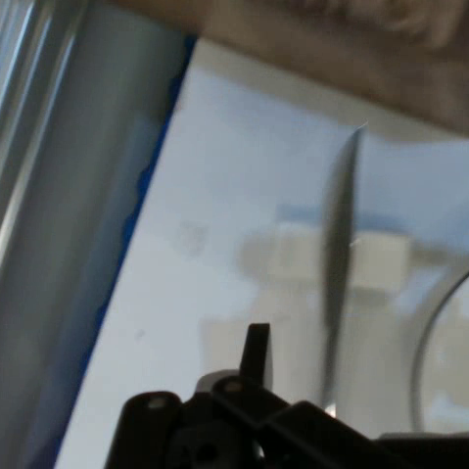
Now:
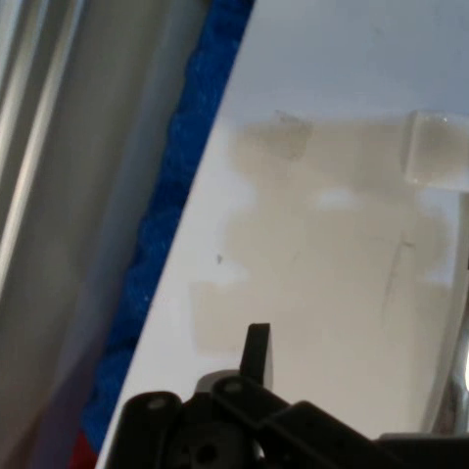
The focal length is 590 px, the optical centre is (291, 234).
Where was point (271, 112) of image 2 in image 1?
[180, 219]
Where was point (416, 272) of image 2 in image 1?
[284, 341]
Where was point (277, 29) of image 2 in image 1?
[185, 161]
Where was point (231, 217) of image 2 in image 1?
[148, 299]
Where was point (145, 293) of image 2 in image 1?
hidden
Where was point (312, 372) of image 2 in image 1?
hidden
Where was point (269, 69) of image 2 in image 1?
[179, 188]
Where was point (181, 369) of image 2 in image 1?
[104, 424]
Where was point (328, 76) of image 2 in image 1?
[220, 194]
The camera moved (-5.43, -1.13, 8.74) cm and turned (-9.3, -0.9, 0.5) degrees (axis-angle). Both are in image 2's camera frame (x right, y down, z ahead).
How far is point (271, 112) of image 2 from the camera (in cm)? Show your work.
Same point in image 1: (180, 219)
Lens distortion: small
Without the rotation = (180, 219) rotated by (9.3, 0.9, -0.5) degrees = (187, 123)
Parallax in x = 187 - 271 = -84 px
Pixels from centre = 187 - 291 = -104 px
Depth = (focal length · move right - pixels from centre · move ahead) / parallax = (590 · (-5.43) - (-104) · 8.74) / (-84) = (-3203.7 - (-908.96)) / (-84) = -2294.74 / (-84) = 27.3 cm
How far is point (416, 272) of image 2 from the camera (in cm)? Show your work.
Same point in image 1: (284, 341)
Lens distortion: small
Without the rotation = (284, 341) rotated by (9.3, 0.9, -0.5) degrees = (294, 244)
Parallax in x = 294 - 416 = -122 px
Pixels from centre = 294 - 291 = 3 px
Depth = (focal length · move right - pixels from centre · move ahead) / parallax = (590 · (-5.43) - 3 · 8.74) / (-122) = (-3203.7 - 26.22) / (-122) = -3229.92 / (-122) = 26.5 cm
